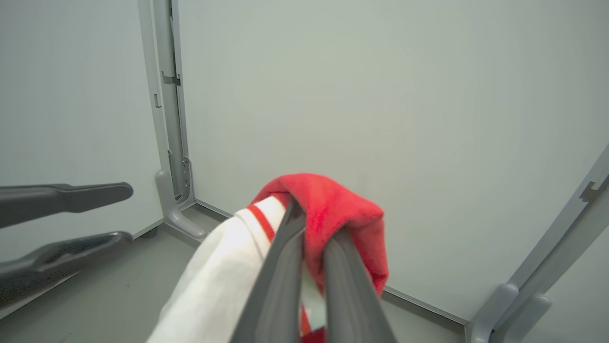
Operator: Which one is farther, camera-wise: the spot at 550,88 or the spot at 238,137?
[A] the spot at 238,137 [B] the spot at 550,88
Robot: A
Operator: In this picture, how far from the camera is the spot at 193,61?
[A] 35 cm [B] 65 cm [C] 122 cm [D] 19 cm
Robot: B
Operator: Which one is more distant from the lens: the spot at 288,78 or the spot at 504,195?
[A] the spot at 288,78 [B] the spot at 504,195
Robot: A
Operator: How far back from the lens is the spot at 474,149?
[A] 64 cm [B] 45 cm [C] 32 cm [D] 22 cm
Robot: B
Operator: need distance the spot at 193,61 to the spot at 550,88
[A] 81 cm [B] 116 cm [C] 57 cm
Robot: A
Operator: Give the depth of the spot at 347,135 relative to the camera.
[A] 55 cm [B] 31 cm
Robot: A
